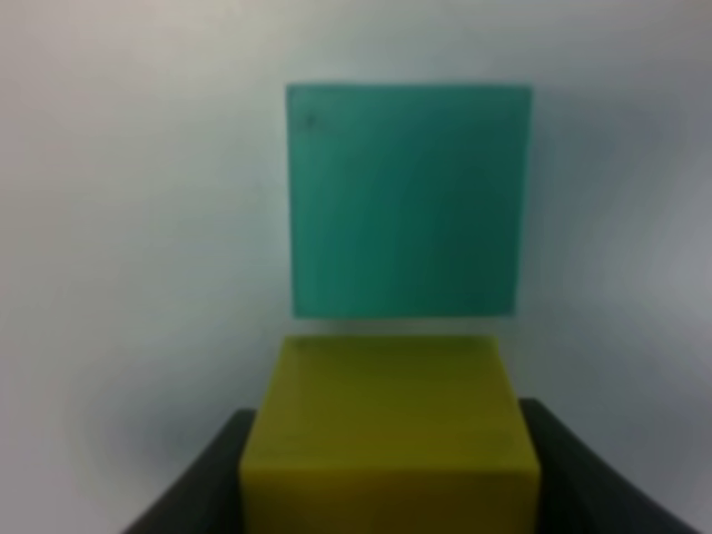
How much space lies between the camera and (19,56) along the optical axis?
5.80 inches

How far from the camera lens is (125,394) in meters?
0.174

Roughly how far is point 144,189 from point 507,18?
0.092 metres

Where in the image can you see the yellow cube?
(391, 435)

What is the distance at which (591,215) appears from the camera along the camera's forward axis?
16.7 cm

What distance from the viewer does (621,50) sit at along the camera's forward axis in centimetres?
15.7

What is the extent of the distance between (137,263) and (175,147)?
30 mm

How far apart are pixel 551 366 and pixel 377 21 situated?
0.097 metres

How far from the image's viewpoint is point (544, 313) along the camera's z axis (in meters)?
0.174

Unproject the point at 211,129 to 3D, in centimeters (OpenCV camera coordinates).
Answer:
(-3.4, -3.2, 15.7)

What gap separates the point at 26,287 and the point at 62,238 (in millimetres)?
15

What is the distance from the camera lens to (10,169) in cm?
15.5

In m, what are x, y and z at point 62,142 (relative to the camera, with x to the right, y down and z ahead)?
(-0.067, -0.028, 0.155)

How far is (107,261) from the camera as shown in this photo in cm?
16.4

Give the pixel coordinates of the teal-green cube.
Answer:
(408, 200)

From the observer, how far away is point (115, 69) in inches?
5.91
